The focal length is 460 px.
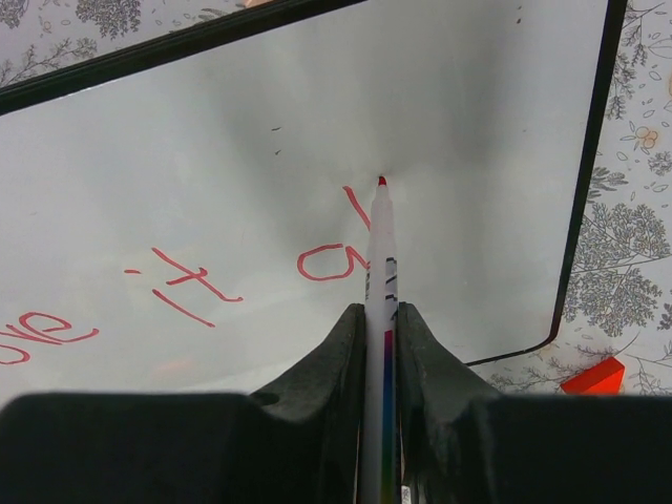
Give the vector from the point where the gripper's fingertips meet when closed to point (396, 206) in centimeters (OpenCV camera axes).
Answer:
(1.1, -4.0, 4.7)

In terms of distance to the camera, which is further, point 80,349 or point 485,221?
point 80,349

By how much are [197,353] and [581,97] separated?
0.254 m

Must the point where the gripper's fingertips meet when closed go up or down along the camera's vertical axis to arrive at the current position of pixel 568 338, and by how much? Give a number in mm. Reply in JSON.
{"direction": "down", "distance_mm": 50}

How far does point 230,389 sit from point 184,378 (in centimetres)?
3.5

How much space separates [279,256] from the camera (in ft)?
0.724

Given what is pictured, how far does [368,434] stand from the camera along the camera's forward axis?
101 millimetres

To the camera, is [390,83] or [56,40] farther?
[56,40]

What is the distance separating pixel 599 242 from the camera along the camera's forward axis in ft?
1.101

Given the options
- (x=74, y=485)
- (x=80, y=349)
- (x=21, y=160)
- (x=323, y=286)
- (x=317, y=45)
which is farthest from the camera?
(x=80, y=349)

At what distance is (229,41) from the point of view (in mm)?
139

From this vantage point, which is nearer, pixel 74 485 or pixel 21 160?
pixel 74 485

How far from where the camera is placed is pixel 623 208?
32.9 cm

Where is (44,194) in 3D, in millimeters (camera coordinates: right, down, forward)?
(-112, -22, 187)

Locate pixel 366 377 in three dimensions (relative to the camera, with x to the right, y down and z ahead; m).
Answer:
(0.008, 0.031, 0.112)

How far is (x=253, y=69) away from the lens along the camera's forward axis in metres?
0.146

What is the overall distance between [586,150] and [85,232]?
8.31 inches

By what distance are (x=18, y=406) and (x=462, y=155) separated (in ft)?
0.537

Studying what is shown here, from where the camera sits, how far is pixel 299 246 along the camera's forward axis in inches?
8.47

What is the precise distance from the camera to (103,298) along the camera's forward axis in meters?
0.244

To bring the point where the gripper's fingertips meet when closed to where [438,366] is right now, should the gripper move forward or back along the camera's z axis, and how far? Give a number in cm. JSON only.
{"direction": "back", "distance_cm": 5.9}

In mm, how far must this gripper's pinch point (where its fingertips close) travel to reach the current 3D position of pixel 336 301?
107

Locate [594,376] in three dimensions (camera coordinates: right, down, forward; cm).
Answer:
(20.4, 9.8, 33.5)

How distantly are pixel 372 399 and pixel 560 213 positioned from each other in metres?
0.144

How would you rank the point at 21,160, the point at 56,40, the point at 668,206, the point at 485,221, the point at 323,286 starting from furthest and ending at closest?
1. the point at 56,40
2. the point at 668,206
3. the point at 323,286
4. the point at 485,221
5. the point at 21,160

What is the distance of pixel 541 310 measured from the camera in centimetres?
27.4

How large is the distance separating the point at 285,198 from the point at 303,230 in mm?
21
